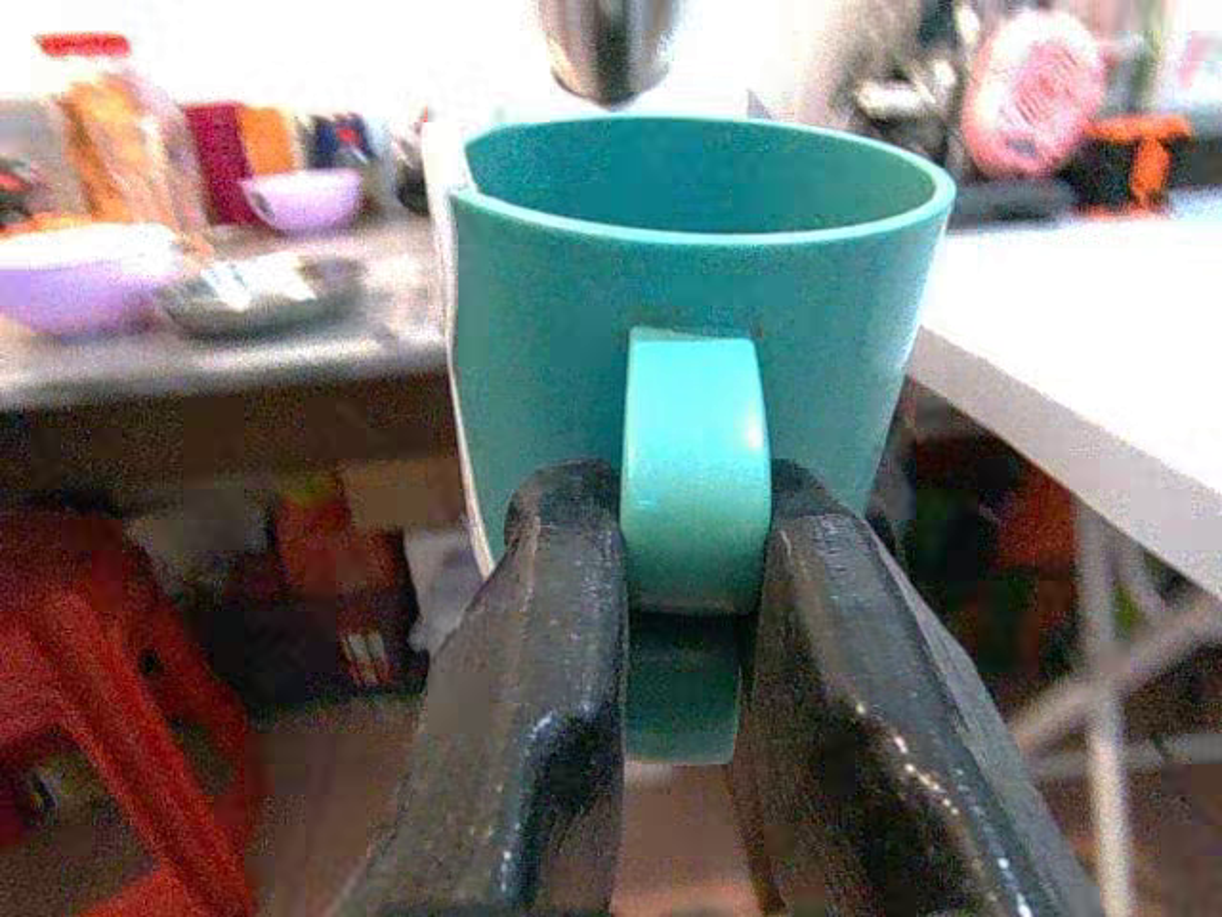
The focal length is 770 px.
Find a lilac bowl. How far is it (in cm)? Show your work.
Location: (316, 199)
Edge pixels: (253, 207), (361, 196)
Size in the image = sqrt((361 - 253)^2 + (207 - 196)^2) = 109 px
Physical size: about 12.8 cm
Depth = focal length * physical size / size in the image = 770 * 12.8 / 109 = 90.4 cm
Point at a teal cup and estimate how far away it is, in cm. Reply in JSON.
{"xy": [690, 291], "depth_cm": 8.7}
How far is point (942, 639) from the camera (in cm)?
6.3
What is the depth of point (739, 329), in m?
0.091
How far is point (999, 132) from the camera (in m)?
0.775
